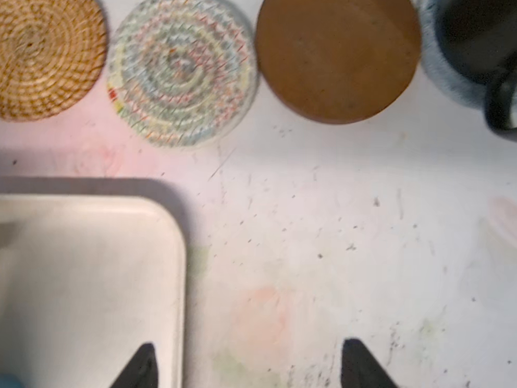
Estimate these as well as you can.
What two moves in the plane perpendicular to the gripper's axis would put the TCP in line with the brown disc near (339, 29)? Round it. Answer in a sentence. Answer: It's 0.07 m right and 0.05 m up.
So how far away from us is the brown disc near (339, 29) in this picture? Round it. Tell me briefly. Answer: Estimated at 0.24 m.
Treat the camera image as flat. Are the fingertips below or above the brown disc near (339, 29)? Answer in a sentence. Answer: The fingertips appear below the brown disc near (339, 29) in the camera image.
